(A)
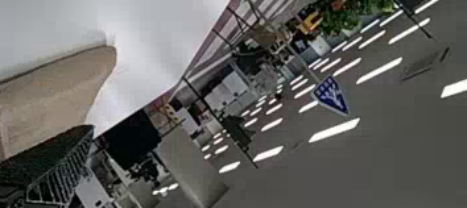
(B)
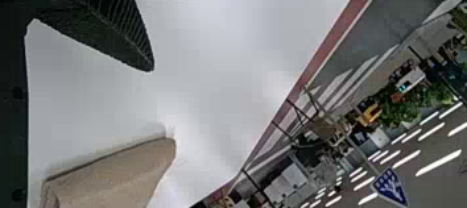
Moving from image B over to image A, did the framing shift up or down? down
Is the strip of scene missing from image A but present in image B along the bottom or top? top
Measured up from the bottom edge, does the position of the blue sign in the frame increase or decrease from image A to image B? decrease
